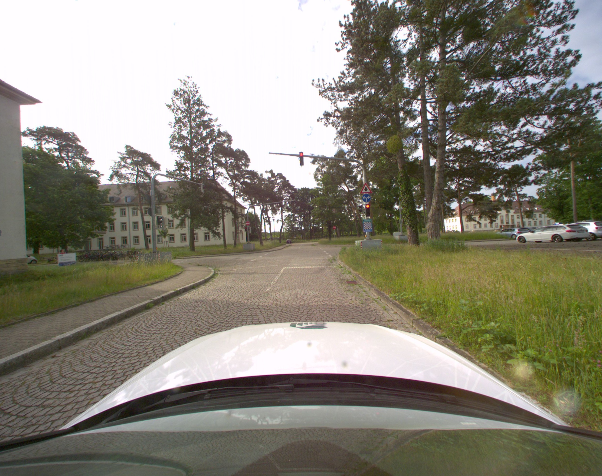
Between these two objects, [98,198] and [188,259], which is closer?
[188,259]

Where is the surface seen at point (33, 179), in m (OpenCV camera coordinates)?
(-29.47, -6.11, 24.44)

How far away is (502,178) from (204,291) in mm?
20142

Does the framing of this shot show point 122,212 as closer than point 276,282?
No

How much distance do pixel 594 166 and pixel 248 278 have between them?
85581 mm

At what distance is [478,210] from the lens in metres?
34.2

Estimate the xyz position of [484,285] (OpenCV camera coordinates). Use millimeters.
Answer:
(2737, 731, 3448)

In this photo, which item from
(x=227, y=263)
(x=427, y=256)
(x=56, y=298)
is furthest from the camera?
(x=227, y=263)

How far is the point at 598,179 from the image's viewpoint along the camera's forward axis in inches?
2228

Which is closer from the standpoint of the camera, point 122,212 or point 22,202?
point 22,202

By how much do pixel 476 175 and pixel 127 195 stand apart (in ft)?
240

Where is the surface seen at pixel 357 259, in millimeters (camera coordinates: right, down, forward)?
(2559, 1075, 10985)

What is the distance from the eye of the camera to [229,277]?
10005mm

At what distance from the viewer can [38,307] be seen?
5.17 m

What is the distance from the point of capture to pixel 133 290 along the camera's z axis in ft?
24.0

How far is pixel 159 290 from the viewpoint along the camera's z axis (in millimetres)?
7185

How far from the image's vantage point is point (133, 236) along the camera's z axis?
5553cm

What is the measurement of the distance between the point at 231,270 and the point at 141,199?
143 ft

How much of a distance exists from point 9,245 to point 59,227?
15.4 metres

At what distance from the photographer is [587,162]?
53324 millimetres

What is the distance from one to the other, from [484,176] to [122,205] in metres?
69.5

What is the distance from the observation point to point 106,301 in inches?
239

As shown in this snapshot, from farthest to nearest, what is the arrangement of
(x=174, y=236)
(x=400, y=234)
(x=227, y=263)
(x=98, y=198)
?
(x=174, y=236)
(x=400, y=234)
(x=98, y=198)
(x=227, y=263)
